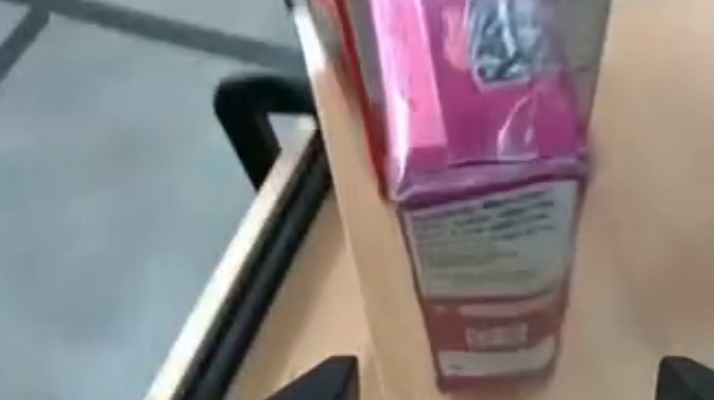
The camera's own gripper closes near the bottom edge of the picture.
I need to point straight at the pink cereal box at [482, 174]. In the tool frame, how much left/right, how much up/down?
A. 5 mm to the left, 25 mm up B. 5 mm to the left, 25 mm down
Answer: A
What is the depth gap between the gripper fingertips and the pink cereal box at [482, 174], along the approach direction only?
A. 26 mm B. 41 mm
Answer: B
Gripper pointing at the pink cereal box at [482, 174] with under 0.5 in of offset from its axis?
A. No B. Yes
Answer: A
